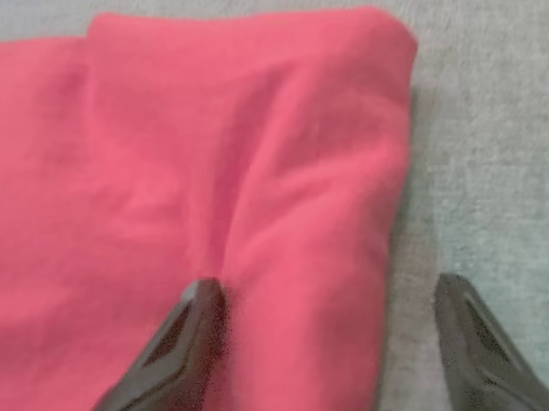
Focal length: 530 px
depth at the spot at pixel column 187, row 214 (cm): 10.9
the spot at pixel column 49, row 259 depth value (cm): 10.5
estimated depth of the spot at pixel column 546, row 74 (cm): 12.0
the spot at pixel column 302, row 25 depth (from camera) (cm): 11.8
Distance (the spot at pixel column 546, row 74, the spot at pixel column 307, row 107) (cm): 5.9
